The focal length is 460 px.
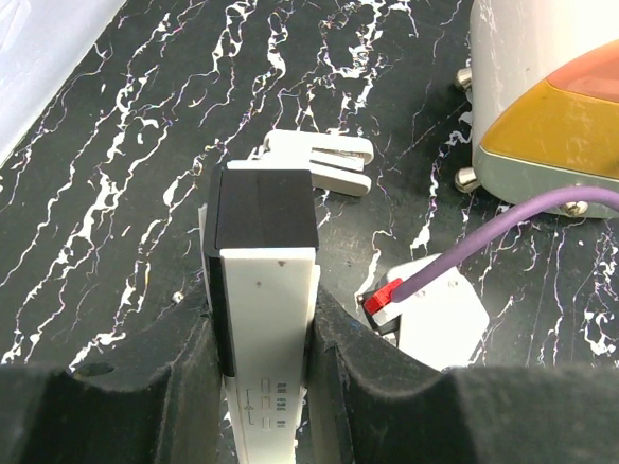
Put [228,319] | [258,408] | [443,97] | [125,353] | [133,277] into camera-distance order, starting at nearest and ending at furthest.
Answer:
1. [125,353]
2. [228,319]
3. [258,408]
4. [133,277]
5. [443,97]

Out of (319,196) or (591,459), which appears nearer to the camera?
(591,459)

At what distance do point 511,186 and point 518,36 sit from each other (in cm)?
13.1

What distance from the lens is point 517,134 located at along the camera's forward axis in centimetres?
35.5

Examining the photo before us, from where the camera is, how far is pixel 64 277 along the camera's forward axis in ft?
1.224

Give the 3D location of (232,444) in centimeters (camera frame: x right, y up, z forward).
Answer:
(-6.1, -16.8, 35.8)

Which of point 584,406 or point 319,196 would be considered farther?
point 319,196

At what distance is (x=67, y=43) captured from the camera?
436 mm

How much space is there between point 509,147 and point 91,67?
15.60 inches

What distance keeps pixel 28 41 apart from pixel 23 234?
17.5 cm

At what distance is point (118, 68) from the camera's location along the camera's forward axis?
449mm

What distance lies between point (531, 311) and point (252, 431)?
0.377 metres

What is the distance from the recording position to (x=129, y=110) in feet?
1.433

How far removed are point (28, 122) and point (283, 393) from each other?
1.358 feet

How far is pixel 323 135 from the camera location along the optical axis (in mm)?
438

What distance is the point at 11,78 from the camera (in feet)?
1.281

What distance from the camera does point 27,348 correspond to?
349 mm

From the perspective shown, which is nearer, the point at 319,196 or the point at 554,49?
the point at 554,49

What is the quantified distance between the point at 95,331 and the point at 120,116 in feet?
0.679

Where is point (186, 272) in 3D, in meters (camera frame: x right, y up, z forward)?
(-0.109, -0.036, 0.395)

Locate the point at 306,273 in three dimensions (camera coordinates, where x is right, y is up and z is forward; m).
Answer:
(-0.001, -0.008, 0.094)

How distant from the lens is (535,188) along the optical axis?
41.9cm

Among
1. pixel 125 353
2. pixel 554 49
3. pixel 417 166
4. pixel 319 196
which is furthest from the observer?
pixel 417 166
